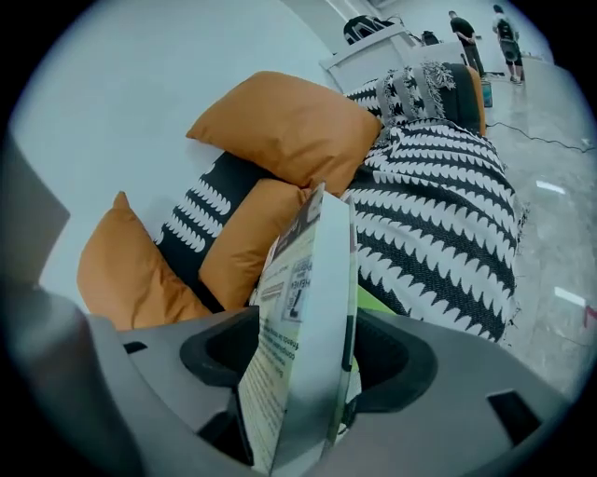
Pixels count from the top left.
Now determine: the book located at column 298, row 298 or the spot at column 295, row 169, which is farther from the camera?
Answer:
I think the spot at column 295, row 169.
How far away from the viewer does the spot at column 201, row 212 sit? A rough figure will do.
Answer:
Approximately 362 mm.
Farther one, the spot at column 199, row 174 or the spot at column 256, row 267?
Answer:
The farther one is the spot at column 199, row 174.
